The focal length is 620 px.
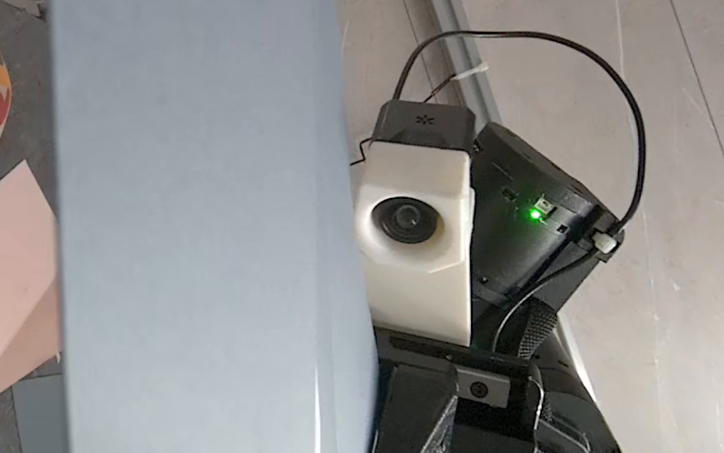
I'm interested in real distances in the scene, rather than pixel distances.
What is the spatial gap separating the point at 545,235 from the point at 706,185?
0.567m

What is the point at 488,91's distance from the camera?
76.9cm

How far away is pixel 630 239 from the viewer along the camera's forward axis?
0.788 metres

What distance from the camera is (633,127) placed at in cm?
78.1

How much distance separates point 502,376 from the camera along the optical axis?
0.239 metres

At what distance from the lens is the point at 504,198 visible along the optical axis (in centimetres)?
27.9

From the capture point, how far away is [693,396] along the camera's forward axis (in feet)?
2.610

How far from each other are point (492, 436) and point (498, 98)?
0.594 m

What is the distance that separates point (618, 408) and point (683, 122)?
30.6cm

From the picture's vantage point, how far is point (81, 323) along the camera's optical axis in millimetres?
57

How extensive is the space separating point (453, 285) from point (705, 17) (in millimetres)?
678

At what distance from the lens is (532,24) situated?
779mm

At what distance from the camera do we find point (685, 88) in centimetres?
77.6

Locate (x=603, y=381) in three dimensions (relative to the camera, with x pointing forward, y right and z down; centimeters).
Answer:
(80.0, 26.0, 16.6)

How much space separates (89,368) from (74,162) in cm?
2.0

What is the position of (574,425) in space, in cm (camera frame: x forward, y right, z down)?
(31.3, 9.0, 8.4)

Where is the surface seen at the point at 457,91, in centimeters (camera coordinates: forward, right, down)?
(77.3, 10.1, -14.9)
